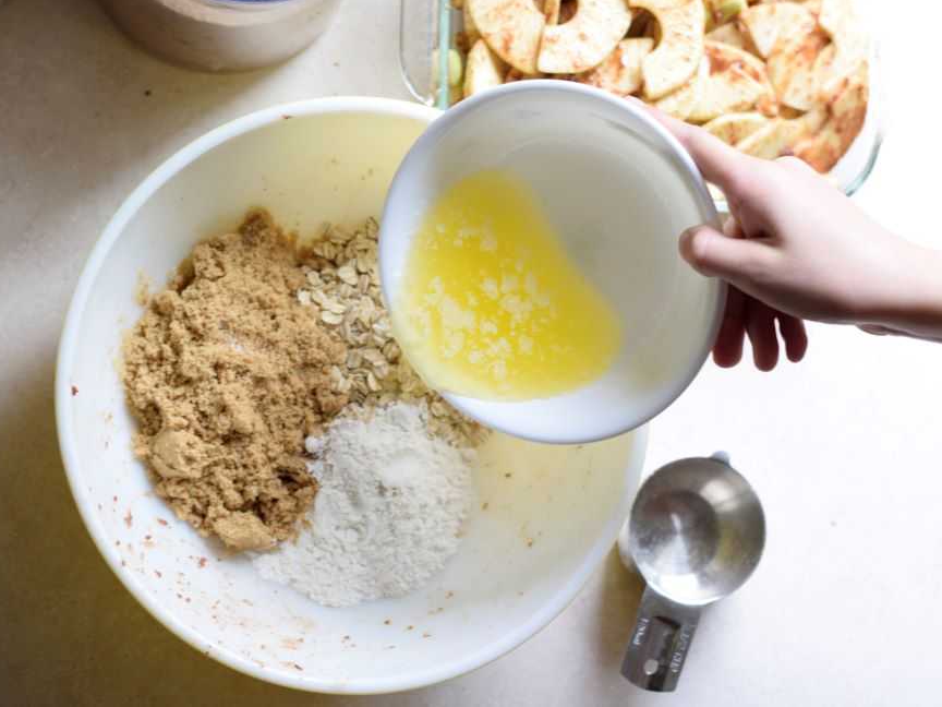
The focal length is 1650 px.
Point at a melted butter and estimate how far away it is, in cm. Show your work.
Position in the image: (499, 299)
Endpoints: (434, 203), (565, 391)
Size in pixels = sqrt((565 - 434)^2 + (391 - 203)^2) = 229 px
True size ≈ 9.7 cm
Depth = focal length * true size / size in pixels = 1650 * 9.7 / 229 = 69.9 cm
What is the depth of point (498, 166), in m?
0.698
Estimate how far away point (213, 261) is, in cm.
76.5
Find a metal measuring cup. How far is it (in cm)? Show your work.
Position in the image: (687, 558)
Endpoints: (645, 688), (720, 453)
Size in pixels = sqrt((720 - 645)^2 + (688 - 453)^2) = 247 px
True size ≈ 11.9 cm
Depth = focal length * true size / size in pixels = 1650 * 11.9 / 247 = 79.5 cm
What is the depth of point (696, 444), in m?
0.813
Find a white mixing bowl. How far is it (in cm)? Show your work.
Position in the image: (230, 596)
Endpoints: (147, 181), (466, 670)
Size in pixels = sqrt((466 - 147)^2 + (670 - 181)^2) = 584 px
True size ≈ 26.3 cm
Depth = focal length * true size / size in pixels = 1650 * 26.3 / 584 = 74.3 cm
